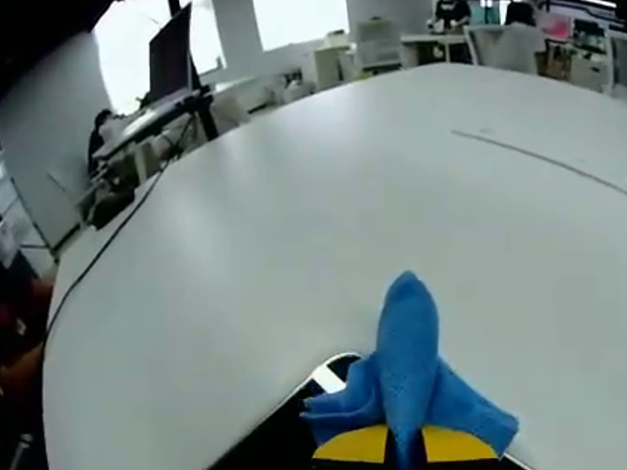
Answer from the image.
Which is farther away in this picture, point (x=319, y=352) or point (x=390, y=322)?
point (x=319, y=352)
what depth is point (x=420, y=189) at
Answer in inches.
10.5 in
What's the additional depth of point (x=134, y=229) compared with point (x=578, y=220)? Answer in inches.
8.6 in
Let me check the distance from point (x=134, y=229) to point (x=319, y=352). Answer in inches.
14.4 in
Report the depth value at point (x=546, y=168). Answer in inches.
10.0 in
